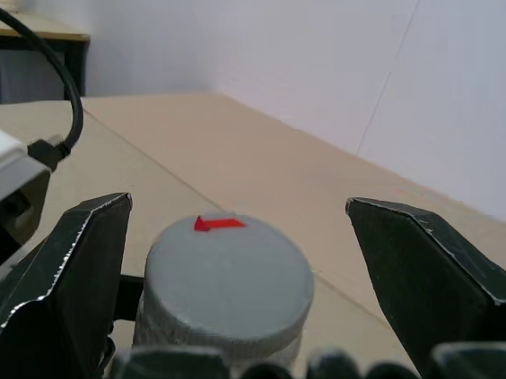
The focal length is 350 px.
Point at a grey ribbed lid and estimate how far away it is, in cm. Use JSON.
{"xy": [228, 288], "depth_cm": 8.8}
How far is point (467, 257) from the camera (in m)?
0.064
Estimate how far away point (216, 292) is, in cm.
8.7
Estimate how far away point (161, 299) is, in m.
0.084
